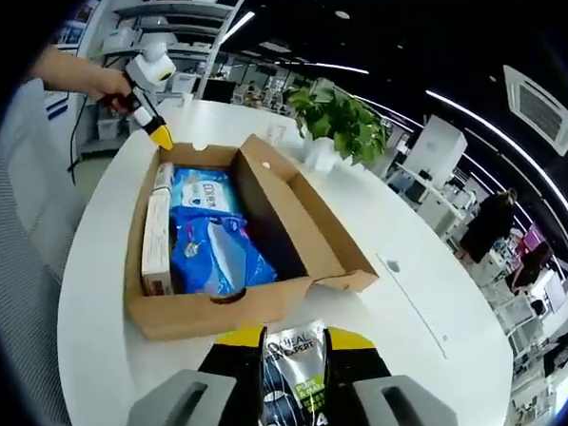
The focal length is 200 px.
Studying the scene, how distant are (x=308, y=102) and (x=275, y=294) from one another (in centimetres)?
63.2

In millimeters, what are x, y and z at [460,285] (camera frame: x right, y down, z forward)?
(612, 235, 464)

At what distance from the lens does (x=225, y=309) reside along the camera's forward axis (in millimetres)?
141

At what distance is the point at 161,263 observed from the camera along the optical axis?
0.152 meters

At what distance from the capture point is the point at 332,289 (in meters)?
0.285

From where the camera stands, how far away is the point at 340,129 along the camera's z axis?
0.579 m

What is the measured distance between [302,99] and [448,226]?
3.210 m

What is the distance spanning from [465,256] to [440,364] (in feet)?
8.409

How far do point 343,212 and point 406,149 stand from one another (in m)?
5.802

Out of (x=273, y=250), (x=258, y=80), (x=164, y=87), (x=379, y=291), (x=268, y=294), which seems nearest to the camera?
(x=268, y=294)

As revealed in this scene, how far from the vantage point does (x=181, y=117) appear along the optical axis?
75.6cm

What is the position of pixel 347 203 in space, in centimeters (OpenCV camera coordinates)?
(18.5, -2.8, 56.8)

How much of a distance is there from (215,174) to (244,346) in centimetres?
33.8

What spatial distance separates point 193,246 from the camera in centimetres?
21.3

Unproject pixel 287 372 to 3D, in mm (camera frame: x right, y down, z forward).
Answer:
(2, 166, 162)

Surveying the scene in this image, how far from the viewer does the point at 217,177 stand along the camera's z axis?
36.3cm

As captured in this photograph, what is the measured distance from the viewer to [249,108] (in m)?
1.479

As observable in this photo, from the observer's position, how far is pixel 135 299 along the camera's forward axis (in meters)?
0.096

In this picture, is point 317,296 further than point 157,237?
Yes

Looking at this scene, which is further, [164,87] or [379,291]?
[164,87]

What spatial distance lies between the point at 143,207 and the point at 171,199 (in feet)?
0.287

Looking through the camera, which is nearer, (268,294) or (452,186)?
(268,294)

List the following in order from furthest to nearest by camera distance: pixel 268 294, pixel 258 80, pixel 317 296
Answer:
pixel 258 80, pixel 317 296, pixel 268 294
